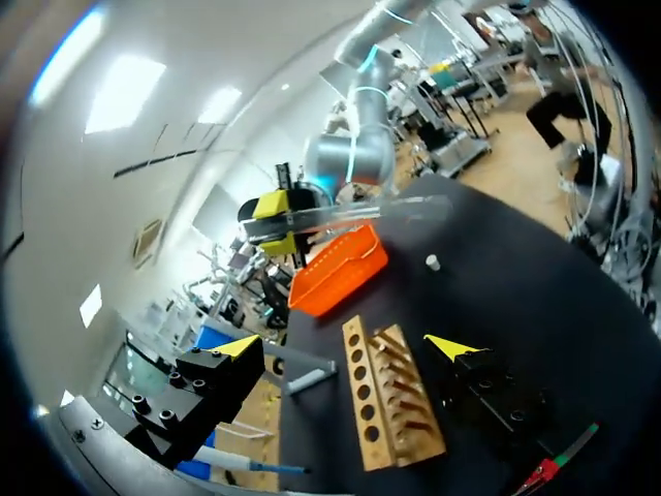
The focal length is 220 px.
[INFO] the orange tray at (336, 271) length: 31.5 centimetres
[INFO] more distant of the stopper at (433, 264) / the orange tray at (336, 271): The orange tray
